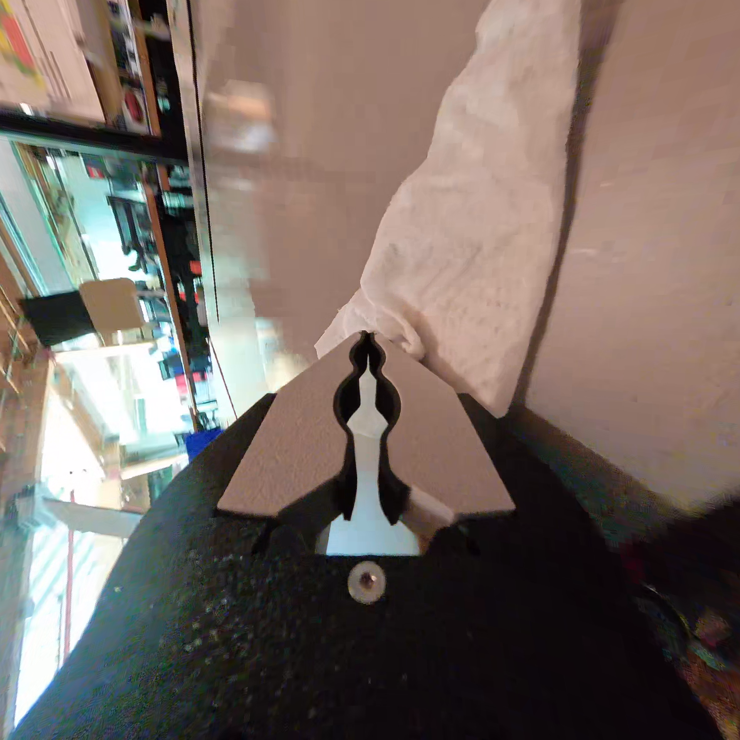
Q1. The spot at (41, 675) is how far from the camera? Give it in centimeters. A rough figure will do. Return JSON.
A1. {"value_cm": 364}

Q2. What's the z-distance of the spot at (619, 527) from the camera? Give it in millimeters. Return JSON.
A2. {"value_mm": 77}

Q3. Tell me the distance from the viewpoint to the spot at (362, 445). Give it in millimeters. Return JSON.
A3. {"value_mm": 187}

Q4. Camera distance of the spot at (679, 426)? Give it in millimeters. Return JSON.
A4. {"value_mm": 64}

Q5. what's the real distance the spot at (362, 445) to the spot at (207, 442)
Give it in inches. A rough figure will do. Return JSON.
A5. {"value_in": 28}

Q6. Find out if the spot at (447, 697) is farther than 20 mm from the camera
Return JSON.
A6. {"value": true}

